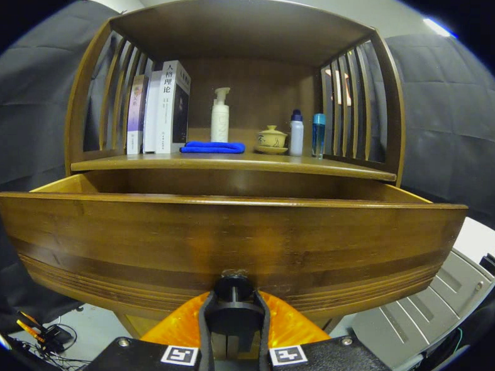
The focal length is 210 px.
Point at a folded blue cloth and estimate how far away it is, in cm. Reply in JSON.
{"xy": [212, 147], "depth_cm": 43.6}
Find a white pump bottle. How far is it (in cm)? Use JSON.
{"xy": [220, 116], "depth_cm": 44.9}
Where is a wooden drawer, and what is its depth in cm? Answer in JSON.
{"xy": [229, 238], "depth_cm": 13.0}
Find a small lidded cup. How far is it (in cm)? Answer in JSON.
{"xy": [272, 139], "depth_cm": 45.6}
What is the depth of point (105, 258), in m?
0.136
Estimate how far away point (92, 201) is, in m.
0.121
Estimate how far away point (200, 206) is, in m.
0.122
